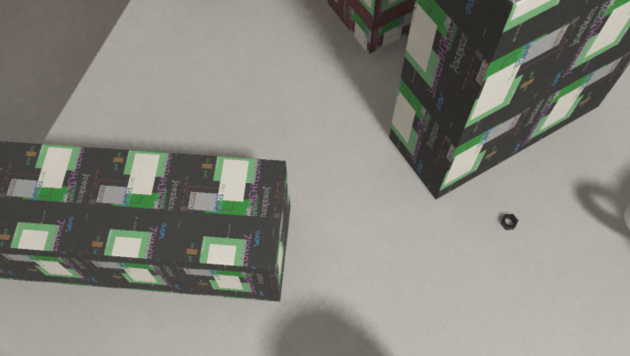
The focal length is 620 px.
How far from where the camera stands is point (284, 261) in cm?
40.7

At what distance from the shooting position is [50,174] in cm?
36.5

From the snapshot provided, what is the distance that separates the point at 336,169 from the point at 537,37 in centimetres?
18.0

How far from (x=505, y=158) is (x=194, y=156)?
0.710 feet

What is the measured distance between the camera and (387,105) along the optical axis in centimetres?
46.6

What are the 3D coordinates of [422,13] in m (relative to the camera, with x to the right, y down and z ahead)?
(0.056, -0.085, 0.326)

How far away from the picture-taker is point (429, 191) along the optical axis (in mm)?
434

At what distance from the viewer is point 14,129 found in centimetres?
156.3

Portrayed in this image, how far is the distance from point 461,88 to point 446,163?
7.1cm

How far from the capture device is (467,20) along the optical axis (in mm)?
293

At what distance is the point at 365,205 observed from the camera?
0.430 meters

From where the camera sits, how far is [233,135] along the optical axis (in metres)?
0.455

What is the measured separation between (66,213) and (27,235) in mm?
24

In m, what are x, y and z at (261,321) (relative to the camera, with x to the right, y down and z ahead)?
(-0.034, 0.091, 0.394)

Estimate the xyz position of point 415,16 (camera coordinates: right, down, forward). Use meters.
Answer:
(0.053, -0.086, 0.334)

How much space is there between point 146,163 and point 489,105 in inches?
7.80

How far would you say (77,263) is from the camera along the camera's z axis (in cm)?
36.1

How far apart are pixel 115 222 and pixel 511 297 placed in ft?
0.815
